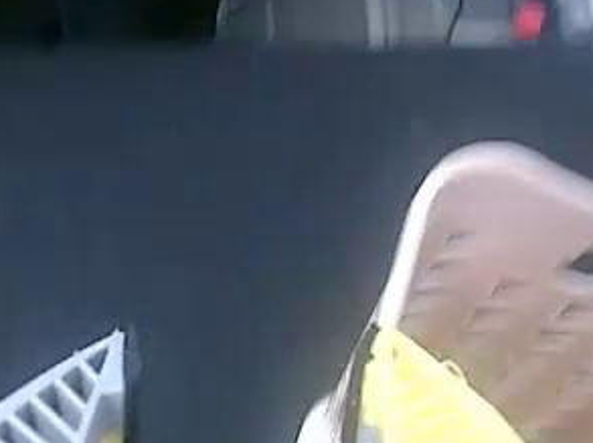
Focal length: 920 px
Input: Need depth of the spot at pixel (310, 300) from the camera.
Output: 335 mm
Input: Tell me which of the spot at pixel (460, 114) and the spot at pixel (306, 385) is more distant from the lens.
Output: The spot at pixel (460, 114)
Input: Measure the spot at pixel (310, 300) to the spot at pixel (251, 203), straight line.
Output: 45 mm
